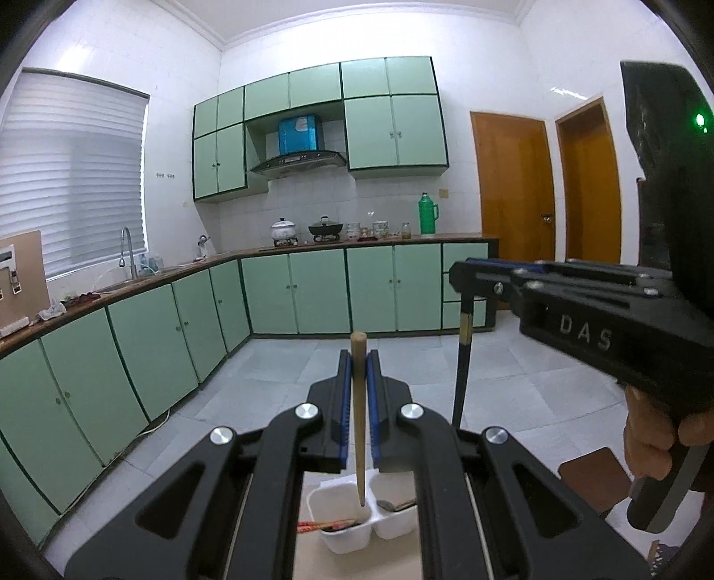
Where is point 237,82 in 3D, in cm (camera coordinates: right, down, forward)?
(-137.2, -238.8, 220.9)

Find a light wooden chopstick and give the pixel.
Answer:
(358, 428)

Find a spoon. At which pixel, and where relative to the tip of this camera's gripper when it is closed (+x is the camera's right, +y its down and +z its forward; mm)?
[391, 507], offset (40, 220, 118)

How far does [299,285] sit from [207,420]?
4.153 feet

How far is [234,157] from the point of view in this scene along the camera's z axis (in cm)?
204.3

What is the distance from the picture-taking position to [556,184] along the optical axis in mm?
2064

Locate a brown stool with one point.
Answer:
(594, 478)

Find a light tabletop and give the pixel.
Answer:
(313,562)

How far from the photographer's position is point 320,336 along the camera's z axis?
2299 mm

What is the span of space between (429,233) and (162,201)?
223.8cm

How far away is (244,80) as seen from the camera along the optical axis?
2199 mm

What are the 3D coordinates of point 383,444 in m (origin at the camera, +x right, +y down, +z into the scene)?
(0.008, 0.047, 0.075)

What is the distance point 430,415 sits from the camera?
0.08 metres

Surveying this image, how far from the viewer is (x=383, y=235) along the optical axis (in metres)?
2.10

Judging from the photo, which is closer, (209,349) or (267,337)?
(209,349)

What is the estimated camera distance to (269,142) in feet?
7.80

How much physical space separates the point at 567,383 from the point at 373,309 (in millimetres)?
1521

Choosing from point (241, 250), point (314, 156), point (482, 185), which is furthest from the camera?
point (241, 250)

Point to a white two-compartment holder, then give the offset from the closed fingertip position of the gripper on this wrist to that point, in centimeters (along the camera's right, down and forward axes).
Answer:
[330, 500], offset (-3.5, 23.5, 14.8)

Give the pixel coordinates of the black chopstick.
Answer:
[462,357]

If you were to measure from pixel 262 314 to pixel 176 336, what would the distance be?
0.97 metres

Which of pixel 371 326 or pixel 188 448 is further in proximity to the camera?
pixel 371 326

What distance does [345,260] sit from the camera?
2.07m
